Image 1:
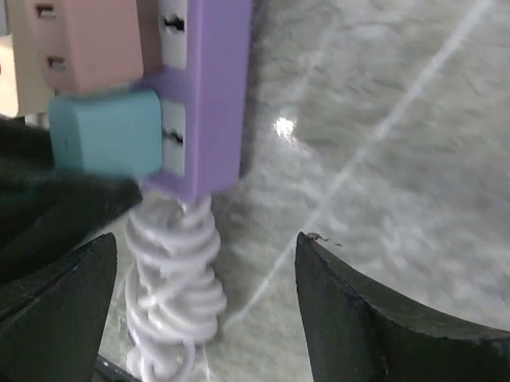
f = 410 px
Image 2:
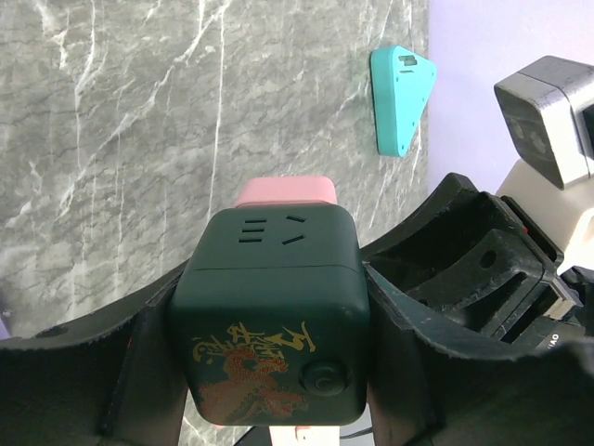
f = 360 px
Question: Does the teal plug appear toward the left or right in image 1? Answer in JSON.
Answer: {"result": "left"}

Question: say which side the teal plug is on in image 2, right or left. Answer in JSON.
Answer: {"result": "right"}

